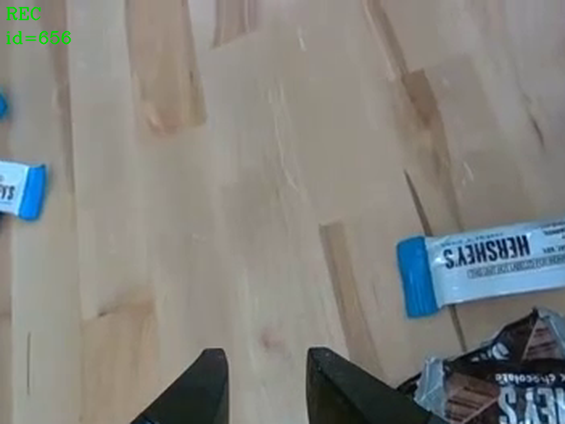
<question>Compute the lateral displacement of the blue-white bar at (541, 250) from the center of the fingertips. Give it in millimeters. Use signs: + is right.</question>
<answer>+106</answer>
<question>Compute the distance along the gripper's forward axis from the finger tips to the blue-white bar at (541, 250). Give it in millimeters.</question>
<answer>92</answer>
